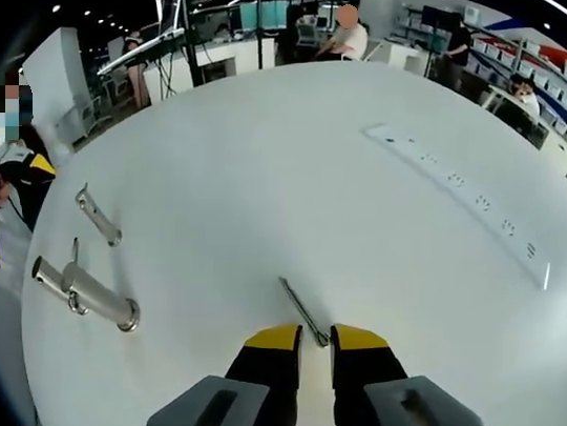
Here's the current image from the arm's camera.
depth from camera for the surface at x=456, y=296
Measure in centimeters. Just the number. 11.8
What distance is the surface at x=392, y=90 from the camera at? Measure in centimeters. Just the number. 40.9
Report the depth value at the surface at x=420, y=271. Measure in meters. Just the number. 0.135
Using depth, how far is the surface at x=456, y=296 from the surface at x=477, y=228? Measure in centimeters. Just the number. 8.5
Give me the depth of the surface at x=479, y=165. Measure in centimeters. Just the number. 22.2
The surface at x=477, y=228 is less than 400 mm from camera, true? yes
